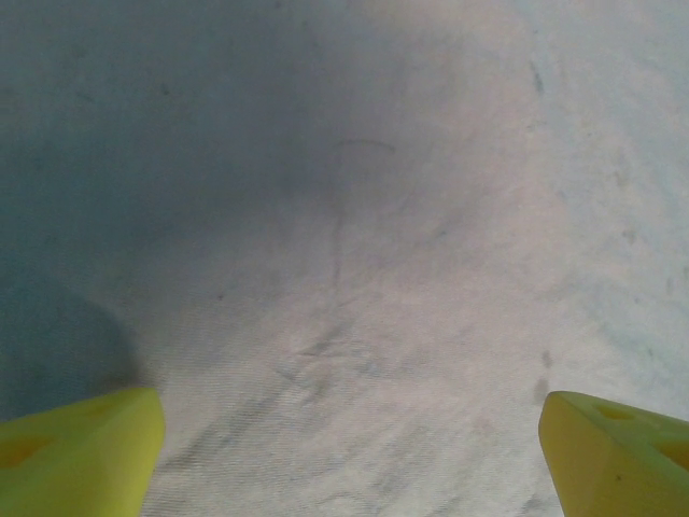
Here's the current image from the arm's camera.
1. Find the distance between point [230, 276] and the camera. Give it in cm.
About 12 centimeters.
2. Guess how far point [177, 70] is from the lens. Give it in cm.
About 11 centimeters.
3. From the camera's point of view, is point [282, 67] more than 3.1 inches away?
Yes.
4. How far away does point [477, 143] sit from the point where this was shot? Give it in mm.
About 164 millimeters.
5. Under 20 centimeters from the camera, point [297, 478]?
Yes.
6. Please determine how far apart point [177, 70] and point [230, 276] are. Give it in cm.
About 6 centimeters.
